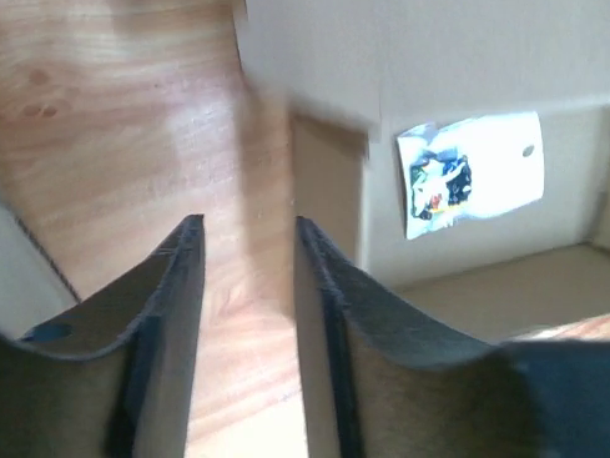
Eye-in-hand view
For someone being photographed and looking back at this camera, is the small white packet seen at (473,164) on their left or right? -> left
Moving the small white packet seen at (473,164) which way, left or right, would make it less off-centre in the picture? -> left
